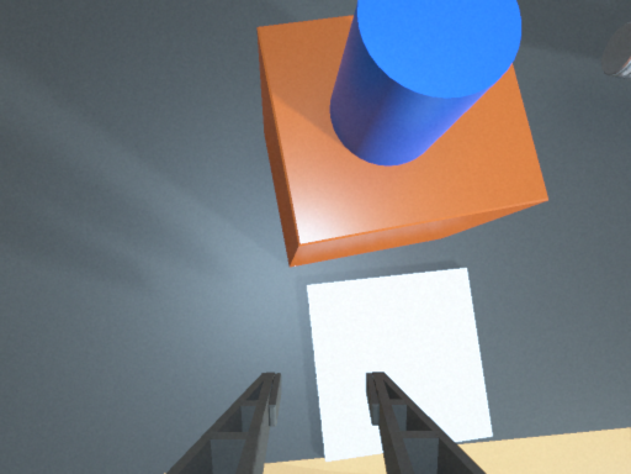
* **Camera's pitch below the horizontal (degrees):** 80
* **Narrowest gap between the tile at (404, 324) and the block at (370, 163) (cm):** 0.8
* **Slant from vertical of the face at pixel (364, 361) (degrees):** 90
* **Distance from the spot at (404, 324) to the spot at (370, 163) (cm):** 8.3
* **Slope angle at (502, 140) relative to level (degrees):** 0
